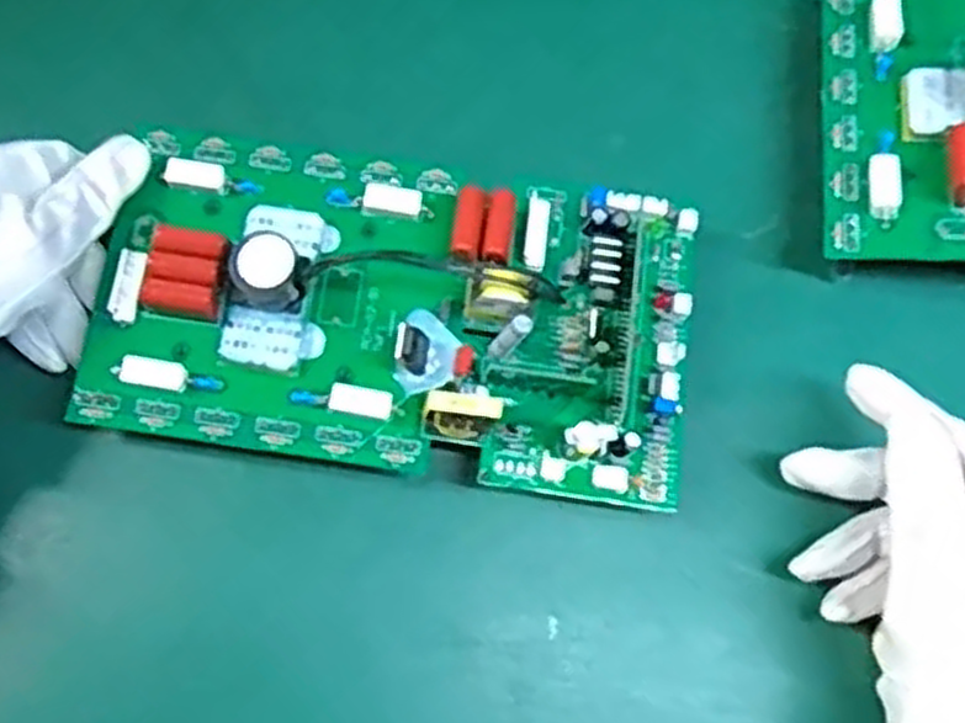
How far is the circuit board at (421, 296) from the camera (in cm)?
36.5
